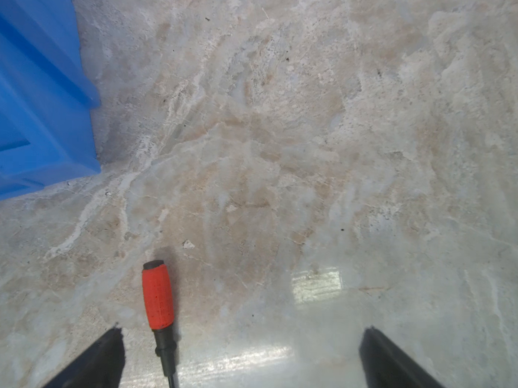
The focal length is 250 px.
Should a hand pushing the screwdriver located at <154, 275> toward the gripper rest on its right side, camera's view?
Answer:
No.
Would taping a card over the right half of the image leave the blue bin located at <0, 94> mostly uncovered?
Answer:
Yes.
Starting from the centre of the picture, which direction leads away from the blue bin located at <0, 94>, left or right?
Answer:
Right.
